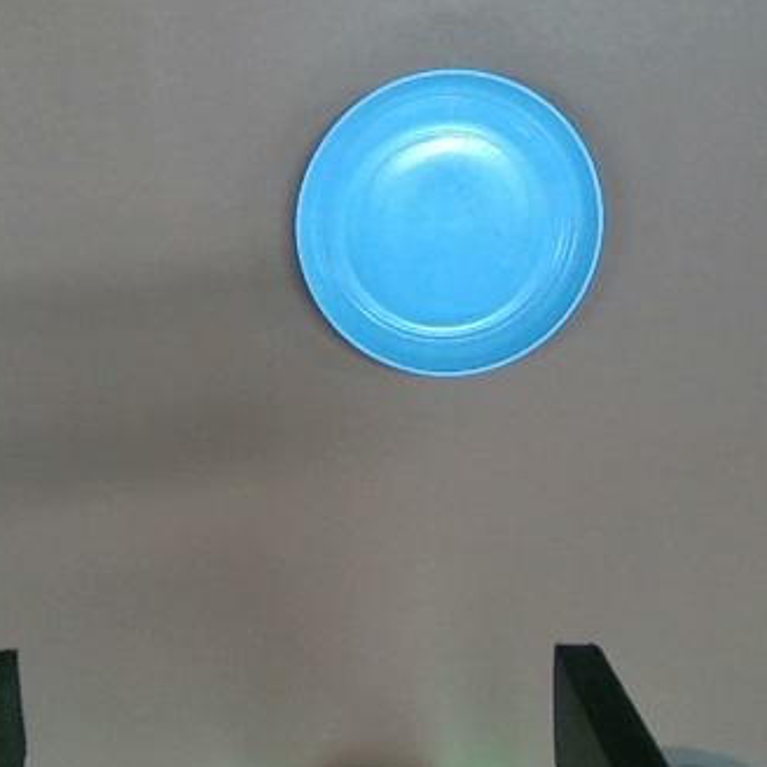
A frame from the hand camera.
Question: Determine whether the blue plate is wider than 0.4 m.
Answer: Nope.

